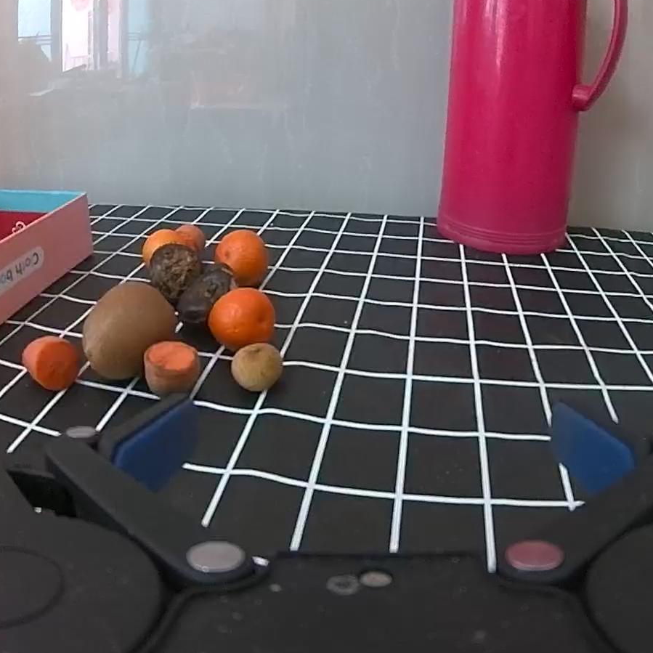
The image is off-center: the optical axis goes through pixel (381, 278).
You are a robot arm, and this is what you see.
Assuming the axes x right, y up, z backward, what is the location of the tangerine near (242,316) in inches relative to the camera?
(-3.1, -0.9, -12.2)
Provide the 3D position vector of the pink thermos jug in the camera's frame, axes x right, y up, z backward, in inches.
(4.9, 6.3, -17.9)
